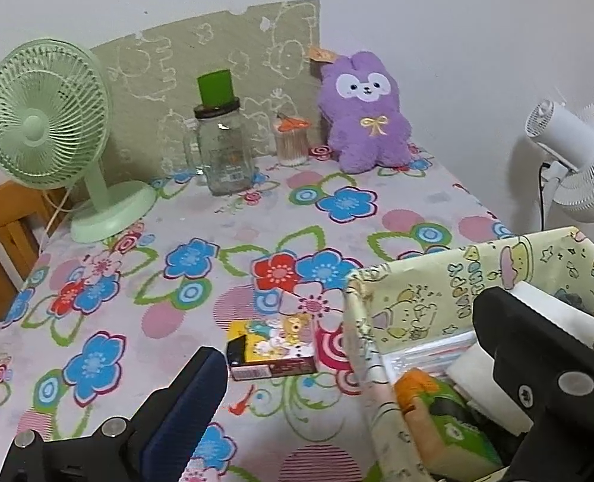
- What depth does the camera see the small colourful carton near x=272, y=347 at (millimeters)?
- 284 millimeters
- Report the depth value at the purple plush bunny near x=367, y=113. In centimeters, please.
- 53.7 centimeters
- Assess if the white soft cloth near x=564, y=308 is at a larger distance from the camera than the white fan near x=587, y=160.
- no
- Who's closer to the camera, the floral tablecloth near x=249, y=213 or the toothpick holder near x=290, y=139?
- the floral tablecloth
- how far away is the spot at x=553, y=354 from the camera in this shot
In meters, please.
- 0.061 meters
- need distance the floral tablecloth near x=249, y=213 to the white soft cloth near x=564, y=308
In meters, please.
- 0.408 meters
